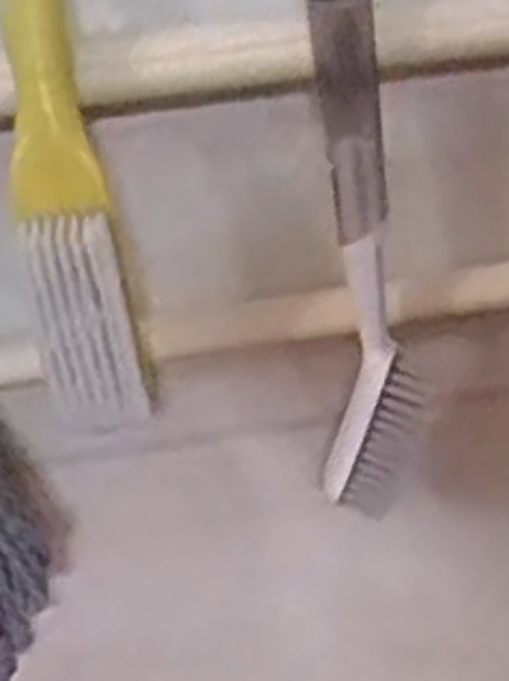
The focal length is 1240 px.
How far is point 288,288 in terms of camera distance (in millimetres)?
560

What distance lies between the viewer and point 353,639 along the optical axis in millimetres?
692

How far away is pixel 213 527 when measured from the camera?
635 mm

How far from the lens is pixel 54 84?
17.67 inches

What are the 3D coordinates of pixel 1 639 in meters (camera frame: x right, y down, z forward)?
(-0.109, 0.129, 0.530)

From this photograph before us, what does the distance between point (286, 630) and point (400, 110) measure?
30.6 cm

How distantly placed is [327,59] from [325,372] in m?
0.160

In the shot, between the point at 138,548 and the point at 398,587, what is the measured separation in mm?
148

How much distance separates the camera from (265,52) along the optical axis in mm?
475

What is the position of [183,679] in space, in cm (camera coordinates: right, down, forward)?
(-4.1, 19.1, 68.5)

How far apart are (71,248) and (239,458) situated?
0.195 metres

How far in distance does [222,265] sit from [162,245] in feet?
0.090

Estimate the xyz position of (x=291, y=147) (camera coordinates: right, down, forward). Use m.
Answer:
(0.016, -0.079, 0.532)

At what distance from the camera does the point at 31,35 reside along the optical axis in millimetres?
446

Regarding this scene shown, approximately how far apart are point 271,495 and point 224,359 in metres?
0.090

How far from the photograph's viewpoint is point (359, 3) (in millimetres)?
458

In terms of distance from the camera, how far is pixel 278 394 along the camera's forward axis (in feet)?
1.929

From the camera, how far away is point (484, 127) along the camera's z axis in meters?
0.528
